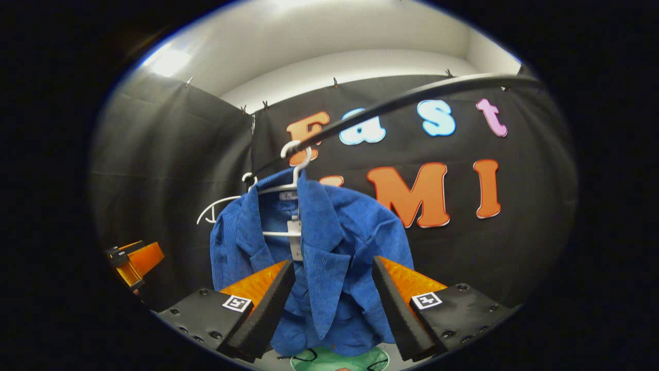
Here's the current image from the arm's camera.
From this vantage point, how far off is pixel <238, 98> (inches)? 67.7
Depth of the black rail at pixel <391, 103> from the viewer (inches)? 6.2
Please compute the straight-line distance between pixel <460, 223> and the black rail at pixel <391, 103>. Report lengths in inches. 26.9
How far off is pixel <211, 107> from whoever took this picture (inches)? 25.7
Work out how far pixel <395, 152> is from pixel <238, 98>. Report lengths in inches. 90.0
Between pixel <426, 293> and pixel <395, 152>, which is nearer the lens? pixel <426, 293>
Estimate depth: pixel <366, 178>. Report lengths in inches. 27.4
